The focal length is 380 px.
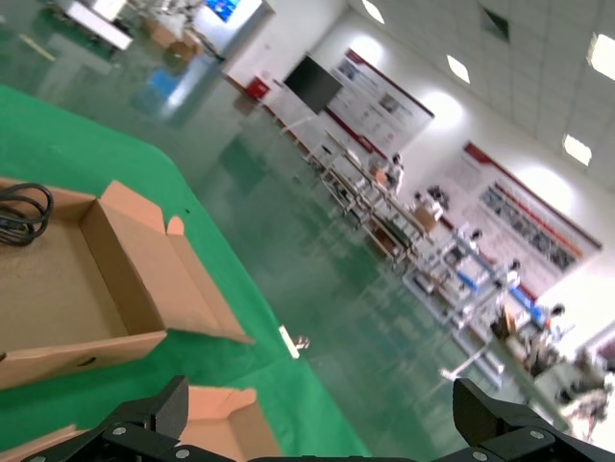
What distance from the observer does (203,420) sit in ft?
1.63

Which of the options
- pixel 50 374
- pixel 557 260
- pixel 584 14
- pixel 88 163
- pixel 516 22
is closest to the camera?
pixel 50 374

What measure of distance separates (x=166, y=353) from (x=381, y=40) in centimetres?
699.8

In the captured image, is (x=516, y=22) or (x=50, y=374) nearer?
(x=50, y=374)

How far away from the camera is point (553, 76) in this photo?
4.28m

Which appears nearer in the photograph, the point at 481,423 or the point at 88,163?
the point at 481,423

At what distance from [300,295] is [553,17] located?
3.66m

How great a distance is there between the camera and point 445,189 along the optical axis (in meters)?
5.82

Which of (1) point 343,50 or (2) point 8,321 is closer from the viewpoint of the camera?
(2) point 8,321

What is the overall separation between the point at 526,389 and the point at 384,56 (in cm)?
537.2

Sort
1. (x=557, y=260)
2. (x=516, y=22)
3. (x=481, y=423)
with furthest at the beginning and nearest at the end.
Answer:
(x=557, y=260) → (x=516, y=22) → (x=481, y=423)

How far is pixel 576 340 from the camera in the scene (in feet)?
16.04

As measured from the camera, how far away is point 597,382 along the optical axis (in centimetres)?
336.0

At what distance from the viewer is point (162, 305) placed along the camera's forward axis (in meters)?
0.54

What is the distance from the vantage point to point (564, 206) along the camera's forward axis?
5382 millimetres

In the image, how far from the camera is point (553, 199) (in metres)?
5.44

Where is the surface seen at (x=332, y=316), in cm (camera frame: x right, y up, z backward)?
(17.0, -62.7, -282.3)

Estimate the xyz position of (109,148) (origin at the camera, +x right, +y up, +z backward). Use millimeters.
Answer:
(-458, 191, -854)

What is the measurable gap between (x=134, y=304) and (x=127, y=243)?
106mm

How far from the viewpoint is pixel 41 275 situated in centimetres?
48.0

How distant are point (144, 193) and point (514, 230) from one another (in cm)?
571.2

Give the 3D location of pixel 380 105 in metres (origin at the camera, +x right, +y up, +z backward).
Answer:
(1.176, 2.108, -6.248)

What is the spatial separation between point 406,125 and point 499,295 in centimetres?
297.3
